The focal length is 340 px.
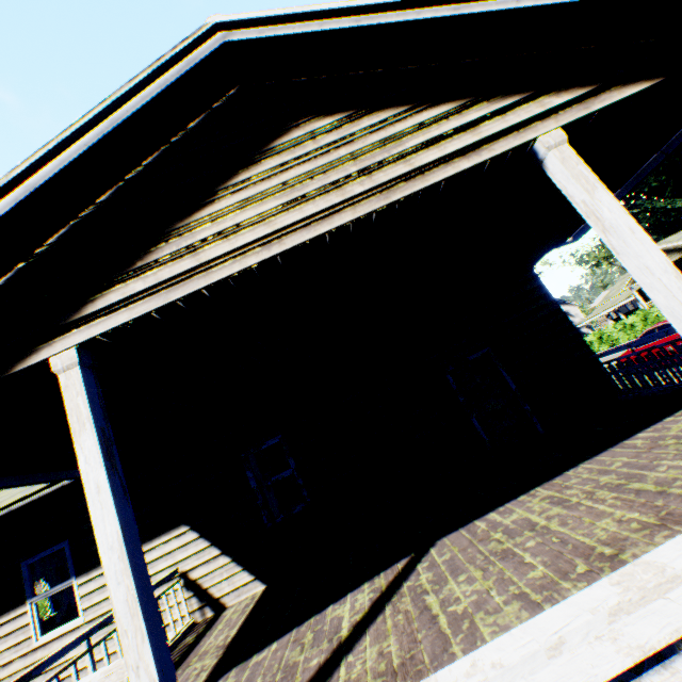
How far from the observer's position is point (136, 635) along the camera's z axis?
7.89ft

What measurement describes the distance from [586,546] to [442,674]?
1735mm

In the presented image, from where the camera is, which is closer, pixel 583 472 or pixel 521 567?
pixel 521 567

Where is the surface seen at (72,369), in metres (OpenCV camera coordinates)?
(-2.35, 0.25, 2.99)

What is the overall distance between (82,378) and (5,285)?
1.33m

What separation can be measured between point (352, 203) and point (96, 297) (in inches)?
101

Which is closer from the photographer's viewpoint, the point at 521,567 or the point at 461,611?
the point at 461,611

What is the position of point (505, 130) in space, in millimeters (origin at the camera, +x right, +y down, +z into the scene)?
(1651, -2111, 3420)

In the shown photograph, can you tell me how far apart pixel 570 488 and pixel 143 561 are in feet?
15.8

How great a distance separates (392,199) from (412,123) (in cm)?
96

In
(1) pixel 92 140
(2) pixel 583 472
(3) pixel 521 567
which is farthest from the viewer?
(2) pixel 583 472

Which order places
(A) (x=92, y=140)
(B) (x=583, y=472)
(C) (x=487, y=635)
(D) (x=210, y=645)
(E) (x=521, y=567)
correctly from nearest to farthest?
1. (C) (x=487, y=635)
2. (A) (x=92, y=140)
3. (E) (x=521, y=567)
4. (B) (x=583, y=472)
5. (D) (x=210, y=645)

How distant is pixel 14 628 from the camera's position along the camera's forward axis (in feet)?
22.5

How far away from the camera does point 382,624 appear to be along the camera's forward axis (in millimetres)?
3438

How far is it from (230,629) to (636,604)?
224 inches

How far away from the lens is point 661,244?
32625 mm

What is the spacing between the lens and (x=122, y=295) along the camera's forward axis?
3154mm

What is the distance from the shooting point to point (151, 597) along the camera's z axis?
2592 millimetres

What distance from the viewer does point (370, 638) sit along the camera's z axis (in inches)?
130

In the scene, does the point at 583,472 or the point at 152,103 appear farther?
the point at 583,472

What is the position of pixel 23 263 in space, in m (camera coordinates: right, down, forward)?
(-3.08, -0.75, 3.31)

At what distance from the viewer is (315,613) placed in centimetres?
446

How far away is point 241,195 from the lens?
11.1 ft
